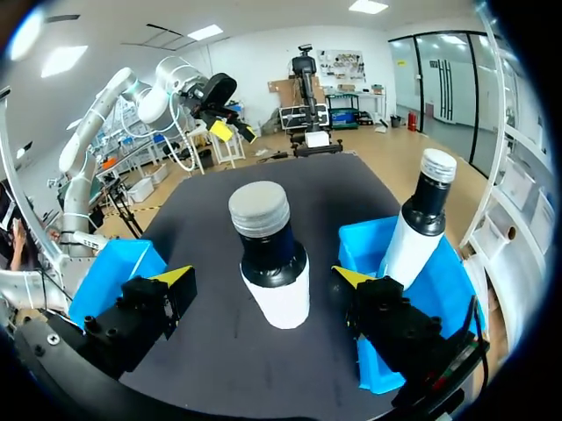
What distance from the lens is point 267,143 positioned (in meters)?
3.318

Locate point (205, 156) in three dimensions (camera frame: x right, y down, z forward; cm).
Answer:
(-102.9, -76.7, 272.0)

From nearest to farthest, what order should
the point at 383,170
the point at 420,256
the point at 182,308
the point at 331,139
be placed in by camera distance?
the point at 182,308, the point at 420,256, the point at 383,170, the point at 331,139

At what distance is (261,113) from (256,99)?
1.135 ft

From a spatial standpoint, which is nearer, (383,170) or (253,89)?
(383,170)

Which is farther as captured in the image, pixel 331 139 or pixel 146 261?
pixel 331 139

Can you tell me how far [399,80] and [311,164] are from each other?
467.1 centimetres

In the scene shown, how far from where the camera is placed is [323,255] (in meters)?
0.305

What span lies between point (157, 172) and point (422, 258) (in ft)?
11.237

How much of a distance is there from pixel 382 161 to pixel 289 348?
2.486m

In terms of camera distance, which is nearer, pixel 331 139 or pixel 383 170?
pixel 383 170

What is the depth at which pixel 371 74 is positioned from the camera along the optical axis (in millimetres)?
3079

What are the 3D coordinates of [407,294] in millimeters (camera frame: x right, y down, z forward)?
(207, 134, 199)

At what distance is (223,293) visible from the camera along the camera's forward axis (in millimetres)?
275

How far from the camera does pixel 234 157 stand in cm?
296.4

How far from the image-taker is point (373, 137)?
9.205 ft

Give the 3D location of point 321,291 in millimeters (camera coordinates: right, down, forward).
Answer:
(77, 130, 251)

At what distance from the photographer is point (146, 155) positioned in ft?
12.730

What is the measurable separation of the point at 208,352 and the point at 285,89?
161.71 inches

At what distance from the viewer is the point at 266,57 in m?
3.017

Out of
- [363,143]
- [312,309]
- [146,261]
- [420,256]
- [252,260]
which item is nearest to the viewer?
[252,260]

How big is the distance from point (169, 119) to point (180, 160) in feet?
6.999

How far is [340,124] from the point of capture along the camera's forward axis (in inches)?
132.79
